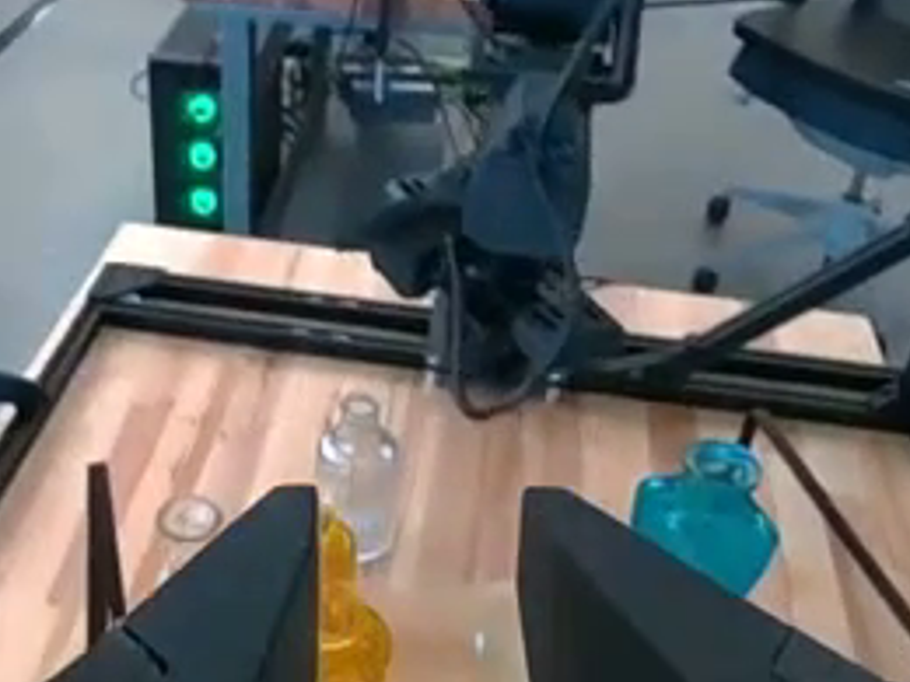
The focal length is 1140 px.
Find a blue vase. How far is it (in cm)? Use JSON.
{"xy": [698, 512], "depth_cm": 68.8}
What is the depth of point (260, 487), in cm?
89.8
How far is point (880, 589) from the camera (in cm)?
82.2
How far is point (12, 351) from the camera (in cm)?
244.8
